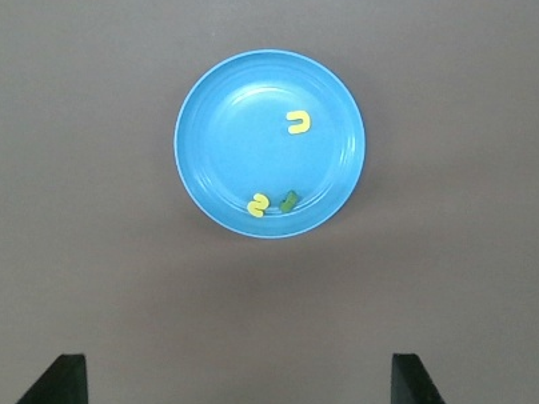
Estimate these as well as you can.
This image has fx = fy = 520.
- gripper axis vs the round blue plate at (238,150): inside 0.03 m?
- no
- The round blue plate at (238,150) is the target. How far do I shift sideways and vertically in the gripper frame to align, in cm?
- left: 2.9 cm, up: 4.9 cm
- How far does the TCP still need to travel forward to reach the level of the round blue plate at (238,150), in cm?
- 39.8 cm
